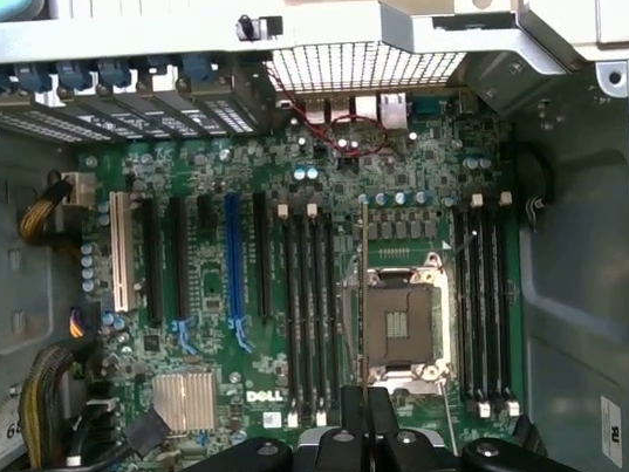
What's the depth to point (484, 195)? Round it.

The depth is 33cm.

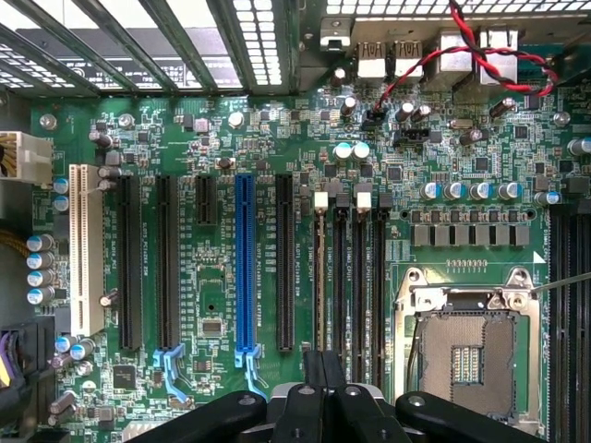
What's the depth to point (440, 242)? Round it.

The depth is 19cm.

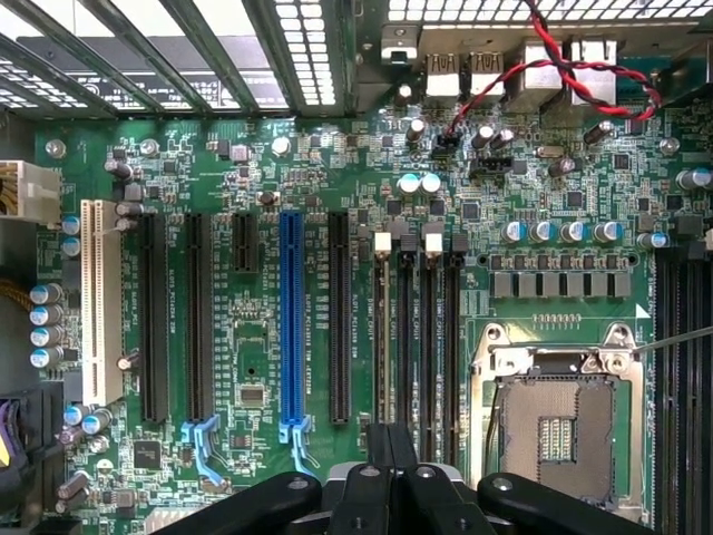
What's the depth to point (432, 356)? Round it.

The depth is 19cm.

